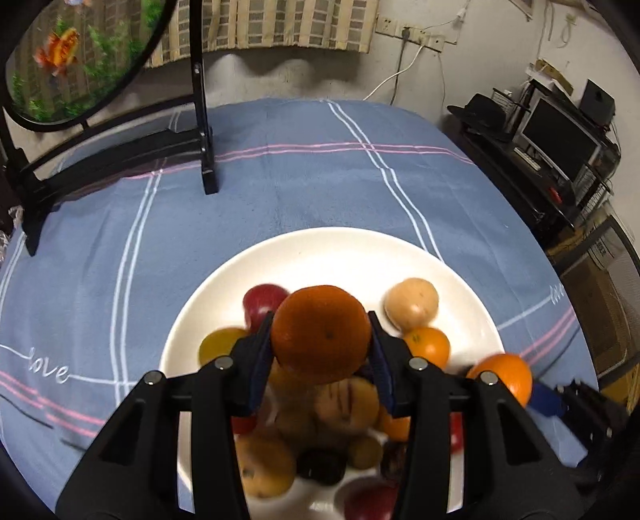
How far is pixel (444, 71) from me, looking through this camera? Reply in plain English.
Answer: It's about 0.787 m away.
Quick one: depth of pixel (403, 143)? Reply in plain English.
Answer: Roughly 0.348 m.
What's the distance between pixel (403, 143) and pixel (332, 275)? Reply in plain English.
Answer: Around 0.272 m, point to point.
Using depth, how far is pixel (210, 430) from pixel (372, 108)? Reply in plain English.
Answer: My estimate is 0.530 m.
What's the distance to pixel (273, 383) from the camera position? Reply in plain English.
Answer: About 0.133 m from the camera.
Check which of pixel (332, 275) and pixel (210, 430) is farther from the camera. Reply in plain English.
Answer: Pixel (332, 275) is the more distant one.
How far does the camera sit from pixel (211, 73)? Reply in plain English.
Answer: I'd estimate 0.643 m.
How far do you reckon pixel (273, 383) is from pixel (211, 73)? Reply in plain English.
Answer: Roughly 0.960 m in a straight line.
